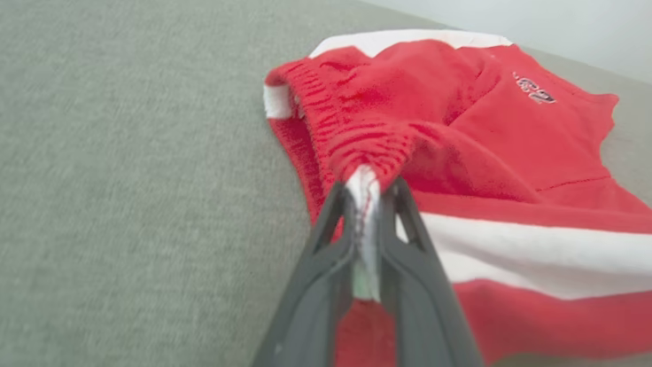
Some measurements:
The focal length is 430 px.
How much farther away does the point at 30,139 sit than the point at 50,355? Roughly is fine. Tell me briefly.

Looks like 4 centimetres.

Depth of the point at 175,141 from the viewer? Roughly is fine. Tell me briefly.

21 centimetres, roughly.

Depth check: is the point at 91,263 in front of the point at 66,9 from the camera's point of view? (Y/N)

Y

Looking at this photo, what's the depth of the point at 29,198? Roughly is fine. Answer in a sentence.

That's 17 centimetres.

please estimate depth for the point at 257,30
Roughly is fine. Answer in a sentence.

The depth is 29 centimetres.

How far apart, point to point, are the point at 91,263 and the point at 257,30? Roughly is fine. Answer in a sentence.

It's about 19 centimetres.

